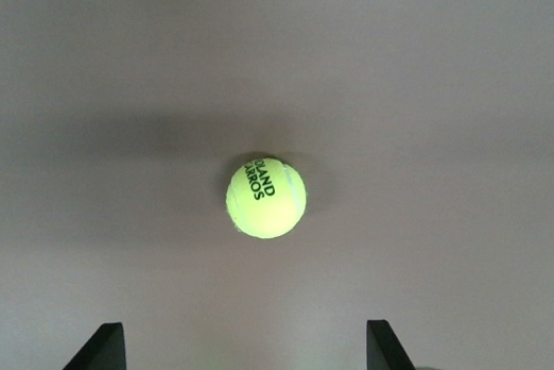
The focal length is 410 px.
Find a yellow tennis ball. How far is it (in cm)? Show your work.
Location: (266, 191)
Endpoints: (254, 236), (279, 160)
Size in the image = sqrt((279 - 254)^2 + (236 - 160)^2) = 80 px
Physical size ≈ 6.5 cm
Depth = focal length * physical size / size in the image = 410 * 6.5 / 80 = 33.3 cm
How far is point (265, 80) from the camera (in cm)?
33.3
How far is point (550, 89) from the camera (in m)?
0.34
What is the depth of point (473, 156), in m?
0.37
